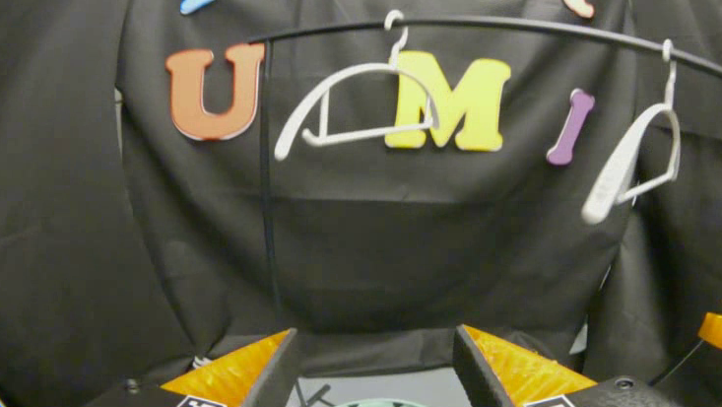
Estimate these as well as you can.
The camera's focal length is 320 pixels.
<question>The spot at (366, 15) vs the spot at (253, 353), which is nearer the lens?</question>
<answer>the spot at (253, 353)</answer>
<question>Give me the depth of the spot at (159, 12). In millimetres, please. A rough figure will do.</question>
<answer>592 mm</answer>
<question>Looking from the camera, how much further away is the spot at (470, 13) than the spot at (546, 387)? In millimetres, please. A rough figure will do.</question>
<answer>559 mm</answer>
<question>What is the distance between the spot at (253, 353) and the spot at (153, 270), measured point to point? In millimetres, please. A rough figure will do.</question>
<answer>927 mm</answer>
<question>Estimate how far from the lens the spot at (572, 279) is. In millimetres, please. A rough figure will do.</question>
<answer>930 mm</answer>
<question>What's the 3D distance the spot at (470, 13) to the spot at (572, 279)? In millimetres, please. A rough figure will do.</question>
<answer>1048 mm</answer>
<question>Tell me if the spot at (153, 270) is nearer to the camera than 600 mm. Write 1 for yes and 0 for no.</question>
<answer>0</answer>
<question>What's the 3D distance the spot at (366, 15) to the spot at (546, 387)? In millimetres, please. A rough figure will do.</question>
<answer>832 mm</answer>
